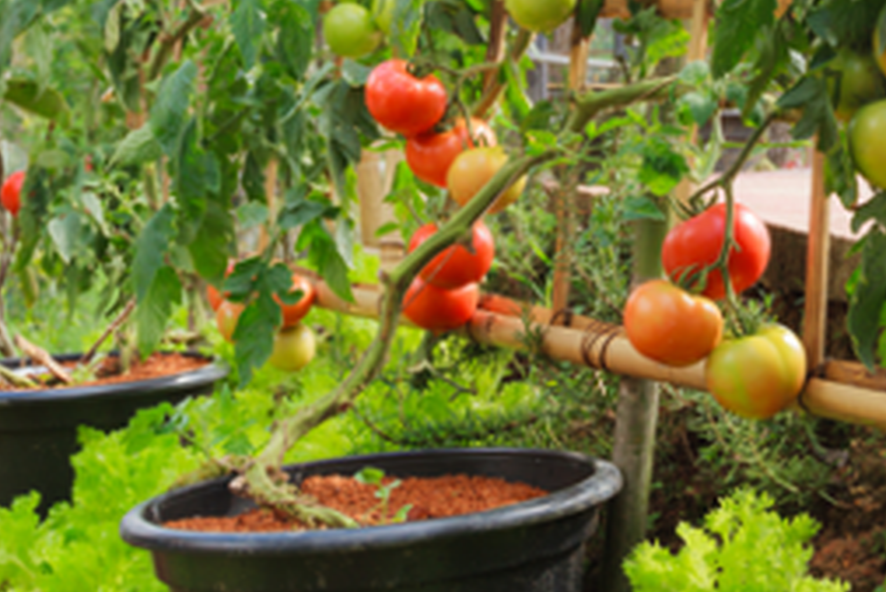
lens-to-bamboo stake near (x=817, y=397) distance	1.26 meters.
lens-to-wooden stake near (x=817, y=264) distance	1.30 meters.
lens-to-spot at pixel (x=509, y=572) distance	1.31 meters.
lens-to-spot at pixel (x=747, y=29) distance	1.12 meters.
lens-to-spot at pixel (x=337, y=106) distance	1.48 meters.
